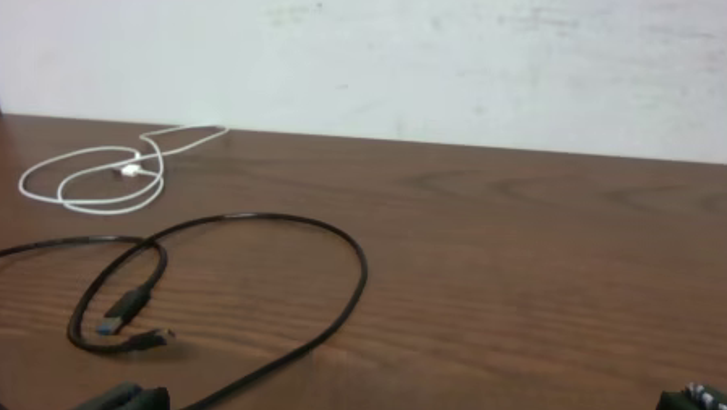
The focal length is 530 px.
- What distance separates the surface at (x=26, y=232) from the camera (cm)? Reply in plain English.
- The depth is 45.6 cm.
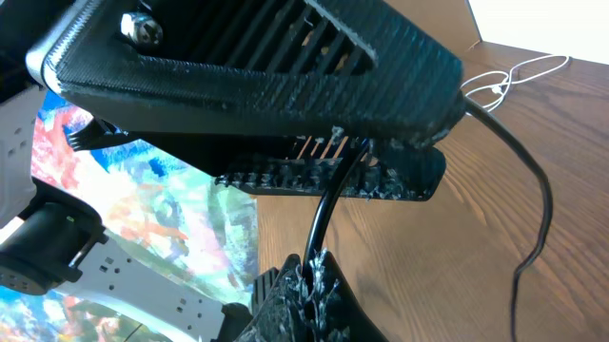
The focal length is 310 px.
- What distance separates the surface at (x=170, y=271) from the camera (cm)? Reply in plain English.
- The depth is 112.7 cm.
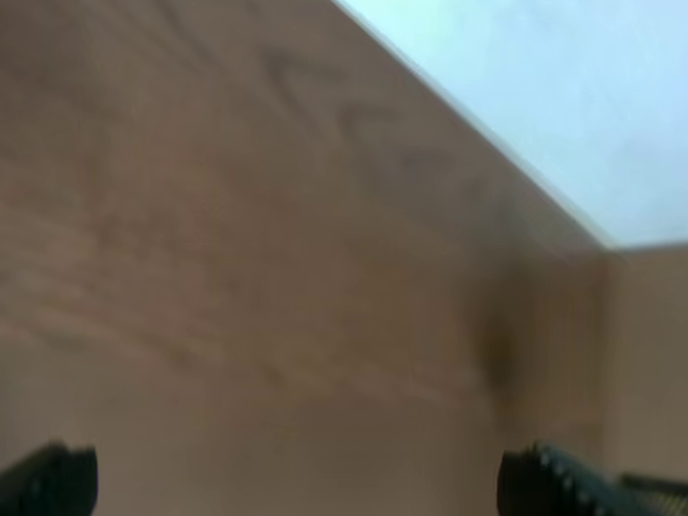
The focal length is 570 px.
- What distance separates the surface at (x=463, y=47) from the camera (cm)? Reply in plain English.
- The depth is 58.5 cm.
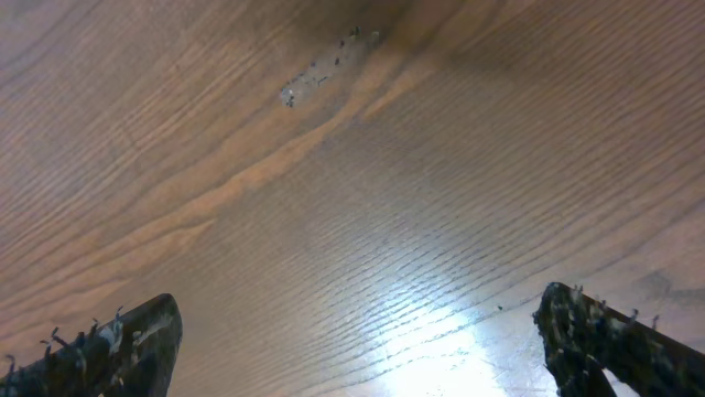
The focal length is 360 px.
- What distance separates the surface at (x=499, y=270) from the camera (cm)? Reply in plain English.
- The depth is 24.2 cm.
